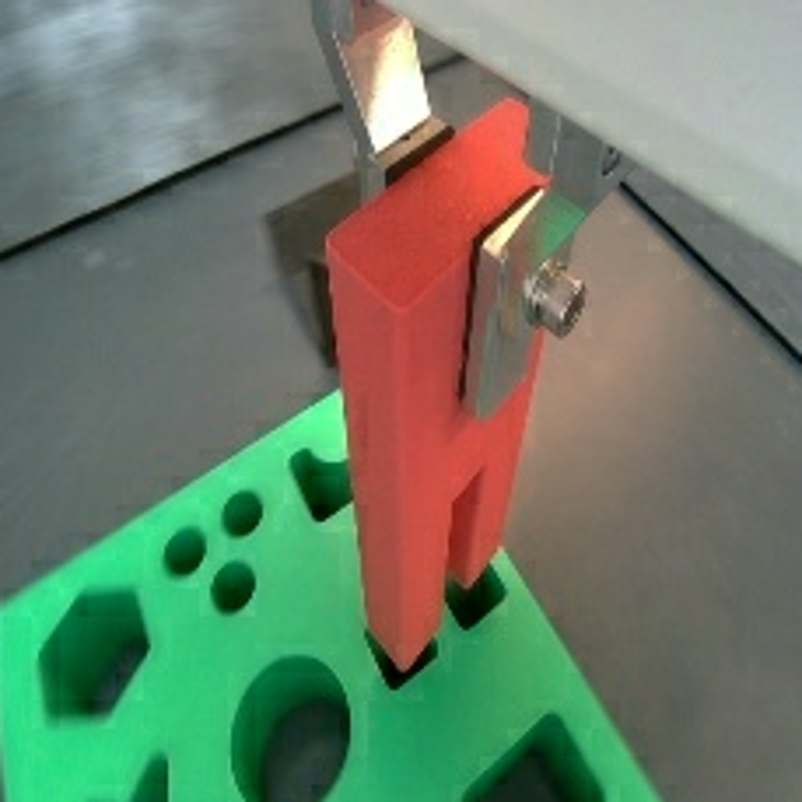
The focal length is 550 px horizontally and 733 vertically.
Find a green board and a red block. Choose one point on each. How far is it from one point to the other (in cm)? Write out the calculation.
Green board: at (141, 688), depth: about 24.8 cm
Red block: at (432, 481), depth: about 15.4 cm
Gap across the image: about 14.9 cm
Depth gap = 24.8 - 15.4 = 9.4 cm
Total distance = sqrt(gap across the image^2 + depth gap^2) = sqrt(14.9^2 + 9.4^2) = 17.6 cm
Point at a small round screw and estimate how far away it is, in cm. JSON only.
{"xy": [555, 299], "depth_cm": 11.5}
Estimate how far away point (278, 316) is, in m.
0.421
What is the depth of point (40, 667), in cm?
25.6
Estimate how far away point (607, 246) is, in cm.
44.5
